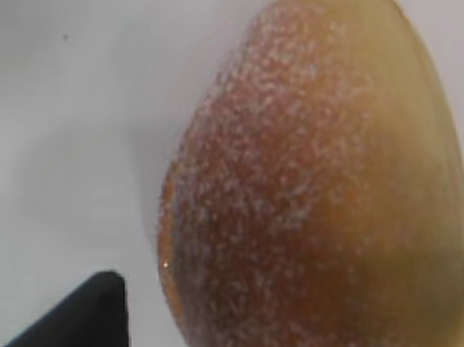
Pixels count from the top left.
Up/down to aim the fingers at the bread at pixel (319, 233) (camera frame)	up
